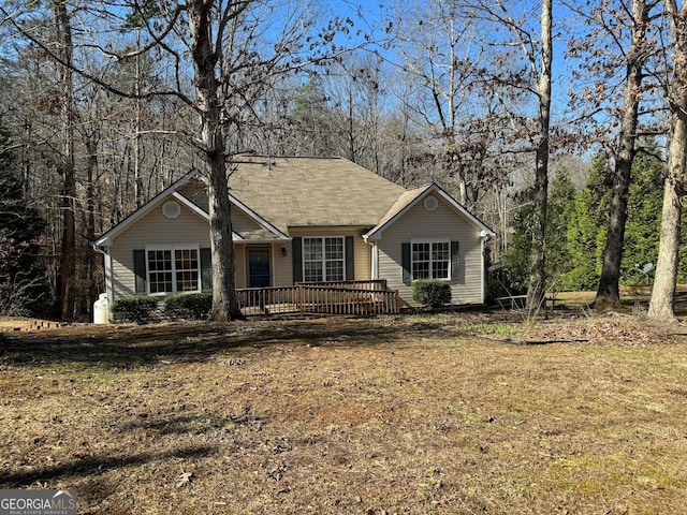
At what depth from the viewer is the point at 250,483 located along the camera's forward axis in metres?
3.56

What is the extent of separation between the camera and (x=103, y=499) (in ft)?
10.8

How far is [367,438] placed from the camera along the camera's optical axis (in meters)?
4.41

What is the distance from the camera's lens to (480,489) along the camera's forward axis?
350 centimetres

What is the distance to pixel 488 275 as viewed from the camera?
21328 millimetres

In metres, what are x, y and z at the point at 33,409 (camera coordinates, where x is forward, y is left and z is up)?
(4.92, 3.19, -1.56)

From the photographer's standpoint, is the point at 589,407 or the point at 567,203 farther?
the point at 567,203

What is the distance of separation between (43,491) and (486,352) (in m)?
6.59

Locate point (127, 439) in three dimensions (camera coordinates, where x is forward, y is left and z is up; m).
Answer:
(4.28, 1.94, -1.63)

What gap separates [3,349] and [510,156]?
13.2 m

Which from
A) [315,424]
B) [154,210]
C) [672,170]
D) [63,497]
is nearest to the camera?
[63,497]

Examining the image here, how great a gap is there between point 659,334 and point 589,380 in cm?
417

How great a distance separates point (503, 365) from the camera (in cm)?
714

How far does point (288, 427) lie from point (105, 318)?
1315 centimetres

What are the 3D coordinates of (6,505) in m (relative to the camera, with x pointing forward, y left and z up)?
(3.23, 2.27, -1.68)

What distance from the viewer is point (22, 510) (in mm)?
3207

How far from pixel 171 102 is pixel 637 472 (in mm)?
12518

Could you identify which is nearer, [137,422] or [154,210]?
[137,422]

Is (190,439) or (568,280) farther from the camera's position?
(568,280)

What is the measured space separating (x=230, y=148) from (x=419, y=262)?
1747 centimetres

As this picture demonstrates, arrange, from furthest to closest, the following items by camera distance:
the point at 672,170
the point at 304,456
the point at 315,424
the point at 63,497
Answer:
the point at 672,170 > the point at 315,424 > the point at 304,456 > the point at 63,497

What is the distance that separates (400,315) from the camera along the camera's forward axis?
14477 millimetres

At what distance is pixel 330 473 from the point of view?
3.73m
